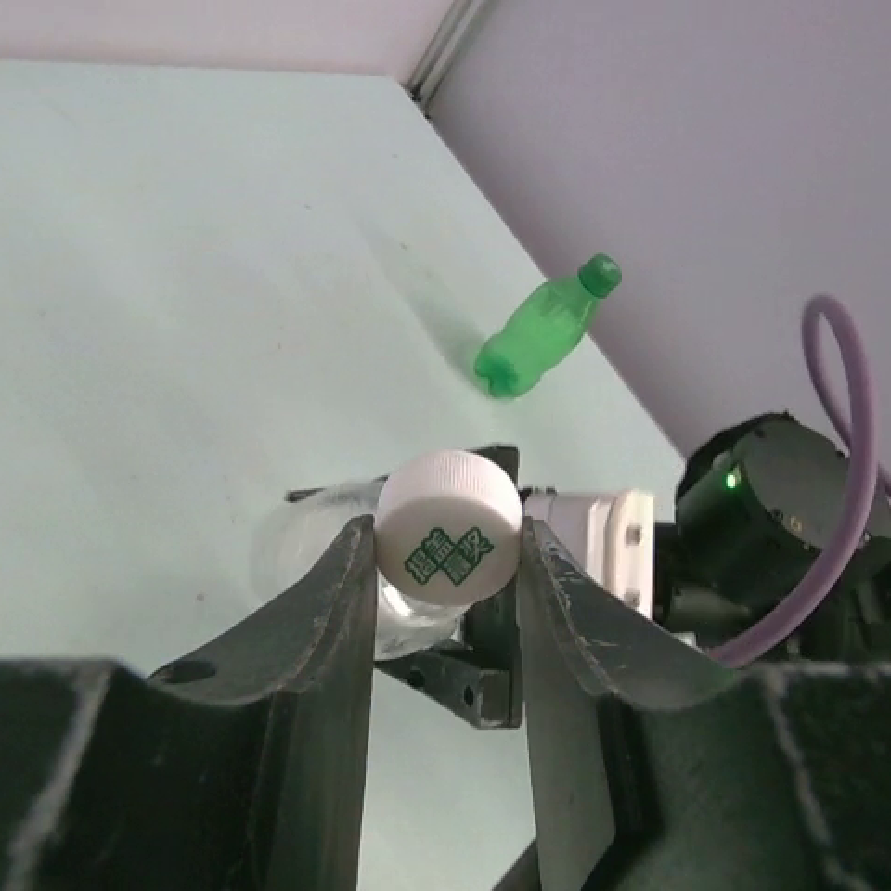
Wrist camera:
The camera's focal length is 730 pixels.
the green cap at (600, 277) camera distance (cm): 57
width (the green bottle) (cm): 6
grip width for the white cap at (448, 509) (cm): 3
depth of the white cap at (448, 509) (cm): 13
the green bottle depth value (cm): 61
